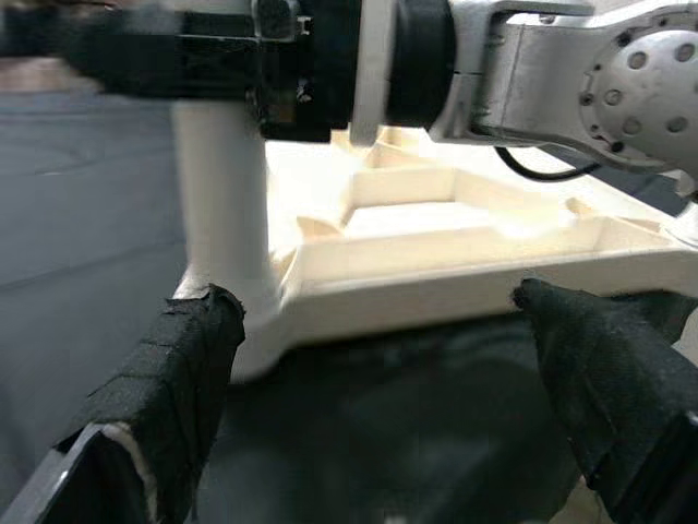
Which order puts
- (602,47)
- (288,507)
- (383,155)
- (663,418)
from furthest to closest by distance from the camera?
(383,155) > (288,507) > (602,47) > (663,418)

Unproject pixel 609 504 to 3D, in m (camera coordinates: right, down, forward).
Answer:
(0.041, 0.038, 0.069)

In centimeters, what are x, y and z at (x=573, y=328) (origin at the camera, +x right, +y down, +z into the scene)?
(4.2, 1.2, 8.3)

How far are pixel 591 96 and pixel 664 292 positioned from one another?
0.201 m

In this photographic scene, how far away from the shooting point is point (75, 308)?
26.5cm

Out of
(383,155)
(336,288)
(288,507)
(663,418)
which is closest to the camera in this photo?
(663,418)

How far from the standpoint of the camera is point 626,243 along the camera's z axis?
0.285 meters

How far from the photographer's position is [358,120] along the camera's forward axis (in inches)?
5.77

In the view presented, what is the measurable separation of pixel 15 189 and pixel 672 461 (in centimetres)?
47.7

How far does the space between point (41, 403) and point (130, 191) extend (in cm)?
24.1

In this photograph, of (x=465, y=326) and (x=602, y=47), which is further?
(x=465, y=326)

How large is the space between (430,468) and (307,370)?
0.079 metres

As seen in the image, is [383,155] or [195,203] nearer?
[195,203]

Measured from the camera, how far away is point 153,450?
0.063 m

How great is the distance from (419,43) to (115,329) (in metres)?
0.221

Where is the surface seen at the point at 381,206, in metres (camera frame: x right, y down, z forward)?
(0.028, -0.049, 0.392)

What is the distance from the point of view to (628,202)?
326mm

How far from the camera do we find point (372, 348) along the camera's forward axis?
25.4cm

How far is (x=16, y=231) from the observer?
12.99 inches

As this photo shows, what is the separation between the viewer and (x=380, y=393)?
0.230 meters

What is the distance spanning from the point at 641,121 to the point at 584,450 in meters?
0.114

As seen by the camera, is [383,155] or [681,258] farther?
[383,155]

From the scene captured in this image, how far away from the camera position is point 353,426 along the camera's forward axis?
0.212 m
